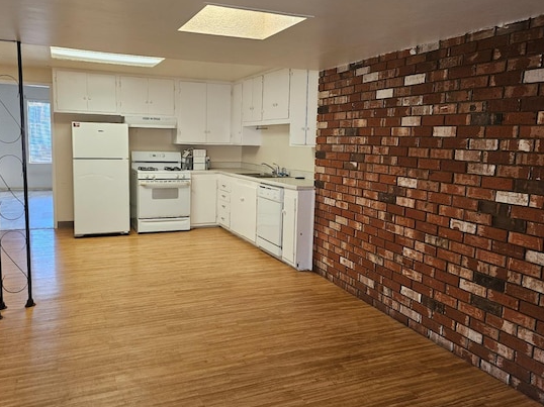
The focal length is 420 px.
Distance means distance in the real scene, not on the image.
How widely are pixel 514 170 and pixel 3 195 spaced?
10448mm

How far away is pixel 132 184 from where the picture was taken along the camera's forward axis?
621 cm

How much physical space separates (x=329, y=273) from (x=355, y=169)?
111 centimetres

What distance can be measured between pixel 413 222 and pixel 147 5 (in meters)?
2.30

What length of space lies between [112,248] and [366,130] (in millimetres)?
3354

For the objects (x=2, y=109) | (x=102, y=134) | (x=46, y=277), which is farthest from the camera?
(x=2, y=109)

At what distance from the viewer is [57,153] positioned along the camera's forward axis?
5936 mm

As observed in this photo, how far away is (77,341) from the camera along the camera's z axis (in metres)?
2.79

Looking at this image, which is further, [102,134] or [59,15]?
[102,134]

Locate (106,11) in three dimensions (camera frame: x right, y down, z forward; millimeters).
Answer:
(-930, -1081, 2290)

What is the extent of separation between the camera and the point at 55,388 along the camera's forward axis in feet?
7.46

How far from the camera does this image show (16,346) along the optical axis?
269cm

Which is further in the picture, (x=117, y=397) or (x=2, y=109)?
(x=2, y=109)

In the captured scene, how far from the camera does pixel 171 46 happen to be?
10.3 ft

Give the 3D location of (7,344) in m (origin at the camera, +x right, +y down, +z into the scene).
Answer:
(-1.73, 0.92, 2.71)

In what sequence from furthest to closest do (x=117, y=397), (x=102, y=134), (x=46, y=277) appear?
(x=102, y=134) → (x=46, y=277) → (x=117, y=397)

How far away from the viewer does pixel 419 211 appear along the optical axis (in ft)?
10.1

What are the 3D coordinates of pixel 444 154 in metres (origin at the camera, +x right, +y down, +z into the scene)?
(1.15, -0.33, 2.85)

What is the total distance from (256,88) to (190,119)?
1.26 metres

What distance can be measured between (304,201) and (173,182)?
2.33 metres

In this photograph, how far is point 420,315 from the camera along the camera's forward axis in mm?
3118

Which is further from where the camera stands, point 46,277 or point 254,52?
point 46,277

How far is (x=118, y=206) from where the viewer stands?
5742mm
